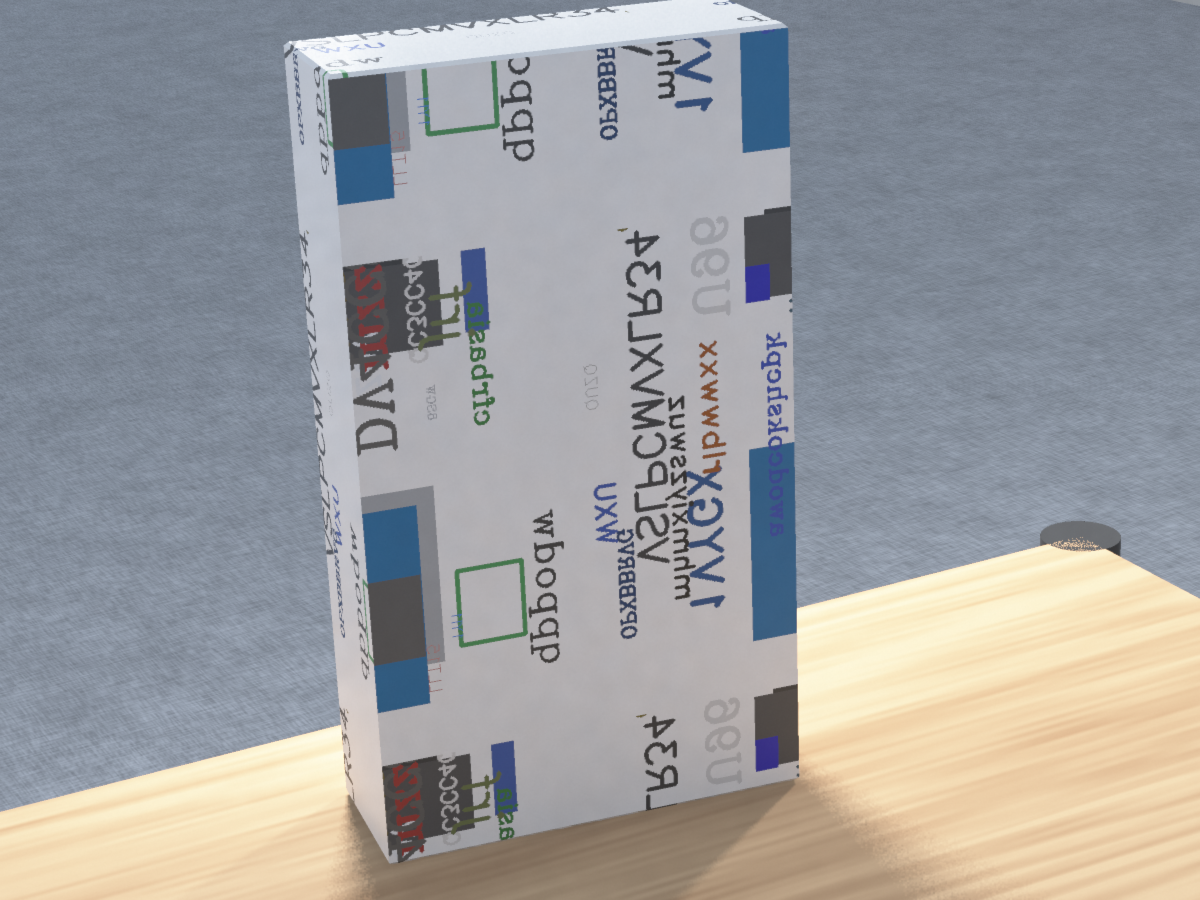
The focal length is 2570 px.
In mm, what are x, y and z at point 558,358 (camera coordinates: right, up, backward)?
(-8, 18, -503)

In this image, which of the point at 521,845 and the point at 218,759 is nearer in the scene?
the point at 521,845

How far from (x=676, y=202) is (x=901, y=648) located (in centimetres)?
16.0

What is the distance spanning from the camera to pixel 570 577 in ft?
1.704

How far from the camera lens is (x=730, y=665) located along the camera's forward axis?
0.539 meters

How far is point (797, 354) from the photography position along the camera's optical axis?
264.6cm

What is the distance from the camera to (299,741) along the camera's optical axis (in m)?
0.582

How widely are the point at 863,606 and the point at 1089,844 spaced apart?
127mm

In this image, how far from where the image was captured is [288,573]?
2.159 meters

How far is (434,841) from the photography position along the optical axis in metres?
0.528

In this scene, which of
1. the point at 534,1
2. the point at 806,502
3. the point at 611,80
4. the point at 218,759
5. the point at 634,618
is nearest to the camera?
the point at 611,80

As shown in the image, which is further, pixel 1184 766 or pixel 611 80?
pixel 1184 766

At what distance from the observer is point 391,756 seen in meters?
0.518

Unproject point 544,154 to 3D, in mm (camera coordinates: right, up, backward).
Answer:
(-11, 56, -488)

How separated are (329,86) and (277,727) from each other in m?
1.456

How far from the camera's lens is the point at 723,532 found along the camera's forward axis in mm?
528

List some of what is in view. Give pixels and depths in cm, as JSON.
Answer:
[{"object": "box", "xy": [553, 412], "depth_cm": 50.6}]

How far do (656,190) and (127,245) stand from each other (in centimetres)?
271.7
